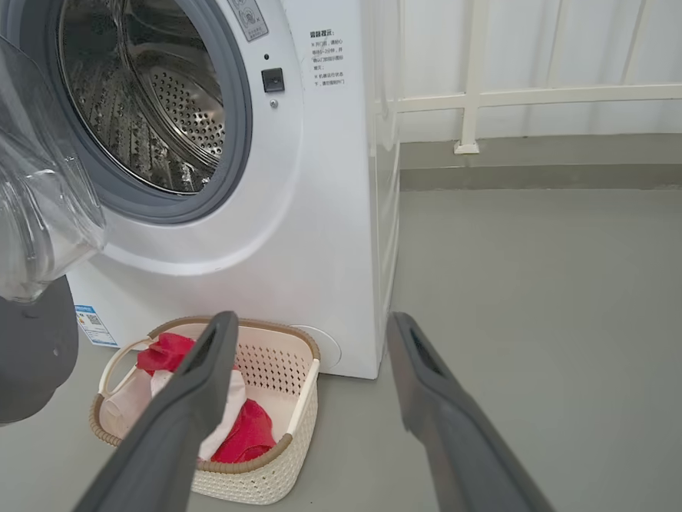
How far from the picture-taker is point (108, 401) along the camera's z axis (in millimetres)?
468

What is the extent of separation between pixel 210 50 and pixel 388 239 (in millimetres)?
405

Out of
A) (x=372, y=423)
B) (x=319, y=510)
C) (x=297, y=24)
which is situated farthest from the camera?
(x=372, y=423)

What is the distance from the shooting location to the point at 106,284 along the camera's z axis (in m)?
0.60

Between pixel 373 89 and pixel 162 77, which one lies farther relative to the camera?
pixel 162 77

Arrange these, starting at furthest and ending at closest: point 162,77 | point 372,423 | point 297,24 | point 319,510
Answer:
1. point 162,77
2. point 372,423
3. point 319,510
4. point 297,24

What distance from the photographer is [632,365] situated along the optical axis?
2.064ft

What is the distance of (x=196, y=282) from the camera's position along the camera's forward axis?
0.56 m

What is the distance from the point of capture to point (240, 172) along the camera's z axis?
46.7 centimetres

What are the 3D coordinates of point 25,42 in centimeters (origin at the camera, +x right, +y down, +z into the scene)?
(-38.0, -26.0, 43.0)

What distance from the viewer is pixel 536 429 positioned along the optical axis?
0.54m

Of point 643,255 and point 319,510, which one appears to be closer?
point 319,510

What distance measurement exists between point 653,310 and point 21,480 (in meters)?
1.13

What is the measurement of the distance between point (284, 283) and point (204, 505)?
0.33 m

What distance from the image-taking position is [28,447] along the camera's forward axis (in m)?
0.55

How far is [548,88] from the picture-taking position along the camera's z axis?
1189 millimetres

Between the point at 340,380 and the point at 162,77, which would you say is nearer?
the point at 340,380

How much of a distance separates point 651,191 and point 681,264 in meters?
0.37

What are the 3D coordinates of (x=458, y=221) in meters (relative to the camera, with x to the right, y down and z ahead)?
(0.319, -0.093, 1.088)

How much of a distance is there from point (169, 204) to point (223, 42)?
0.24 metres

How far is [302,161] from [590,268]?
731 mm

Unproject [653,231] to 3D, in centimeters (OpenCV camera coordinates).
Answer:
(73.5, -5.5, 95.7)

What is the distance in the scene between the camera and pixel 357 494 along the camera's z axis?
1.554ft
